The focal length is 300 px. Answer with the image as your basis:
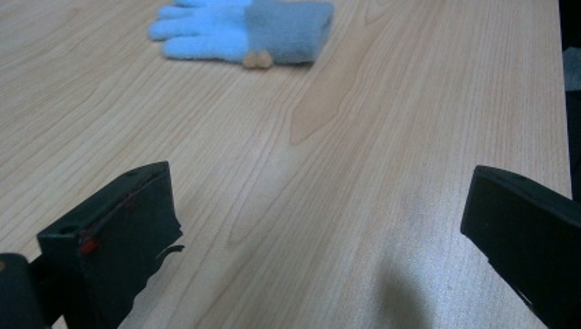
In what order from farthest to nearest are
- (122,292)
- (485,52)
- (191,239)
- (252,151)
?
(485,52), (252,151), (191,239), (122,292)

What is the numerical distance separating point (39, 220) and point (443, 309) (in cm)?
17.0

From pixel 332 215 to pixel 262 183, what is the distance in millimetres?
36

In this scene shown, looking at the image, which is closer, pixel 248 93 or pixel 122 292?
pixel 122 292

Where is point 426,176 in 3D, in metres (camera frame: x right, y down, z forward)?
(0.065, 0.005, 0.141)

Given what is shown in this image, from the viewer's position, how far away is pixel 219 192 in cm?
13.7

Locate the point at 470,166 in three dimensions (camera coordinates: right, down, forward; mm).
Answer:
(88, 1, 144)

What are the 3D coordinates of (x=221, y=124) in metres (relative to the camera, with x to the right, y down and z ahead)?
(-0.038, -0.022, 0.163)

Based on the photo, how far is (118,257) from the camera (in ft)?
0.212

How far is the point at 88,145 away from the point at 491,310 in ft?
0.640

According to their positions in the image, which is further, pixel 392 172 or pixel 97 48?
pixel 97 48

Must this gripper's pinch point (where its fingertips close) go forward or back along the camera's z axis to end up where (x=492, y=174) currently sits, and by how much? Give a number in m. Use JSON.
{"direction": "back", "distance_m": 0.034}

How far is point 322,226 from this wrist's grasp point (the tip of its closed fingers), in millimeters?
23

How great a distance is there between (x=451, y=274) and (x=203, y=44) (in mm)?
188

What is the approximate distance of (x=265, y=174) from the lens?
142mm

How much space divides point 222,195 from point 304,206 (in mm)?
38

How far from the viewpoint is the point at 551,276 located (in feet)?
0.210

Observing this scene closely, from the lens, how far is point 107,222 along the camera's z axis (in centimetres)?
6.2

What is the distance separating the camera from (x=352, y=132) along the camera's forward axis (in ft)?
0.519

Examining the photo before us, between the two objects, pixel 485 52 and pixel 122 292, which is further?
pixel 485 52

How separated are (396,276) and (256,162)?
79 mm

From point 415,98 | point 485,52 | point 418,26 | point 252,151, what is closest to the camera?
point 252,151

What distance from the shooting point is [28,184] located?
0.141 meters

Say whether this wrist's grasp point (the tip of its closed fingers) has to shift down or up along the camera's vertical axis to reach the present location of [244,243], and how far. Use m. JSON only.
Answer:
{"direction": "down", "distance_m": 0.025}

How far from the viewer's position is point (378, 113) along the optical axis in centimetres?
16.6

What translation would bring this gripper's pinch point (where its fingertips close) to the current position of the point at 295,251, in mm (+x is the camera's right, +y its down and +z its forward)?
(-8, 27, 6)

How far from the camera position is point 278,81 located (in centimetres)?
18.3
